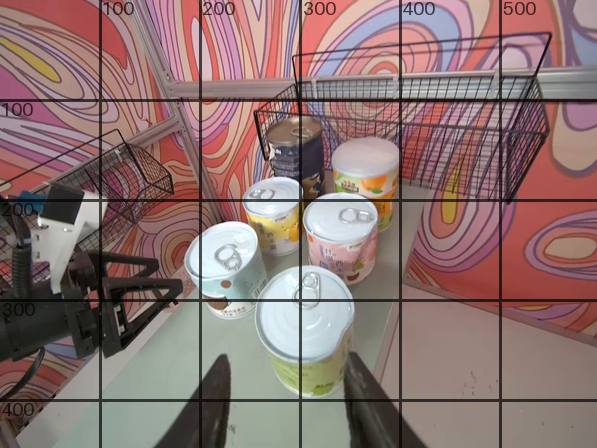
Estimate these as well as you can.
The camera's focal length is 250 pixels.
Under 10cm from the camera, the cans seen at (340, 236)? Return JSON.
{"result": false}
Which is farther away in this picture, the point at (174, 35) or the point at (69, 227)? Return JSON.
{"result": "point at (174, 35)"}
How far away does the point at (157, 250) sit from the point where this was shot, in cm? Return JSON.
{"result_cm": 80.5}
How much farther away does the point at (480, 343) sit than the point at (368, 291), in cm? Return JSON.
{"result_cm": 28.8}
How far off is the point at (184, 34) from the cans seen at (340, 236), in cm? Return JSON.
{"result_cm": 66.8}
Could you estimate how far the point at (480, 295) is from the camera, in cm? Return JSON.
{"result_cm": 63.5}
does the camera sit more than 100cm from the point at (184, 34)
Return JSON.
{"result": false}
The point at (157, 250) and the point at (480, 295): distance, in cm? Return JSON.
{"result_cm": 92.5}
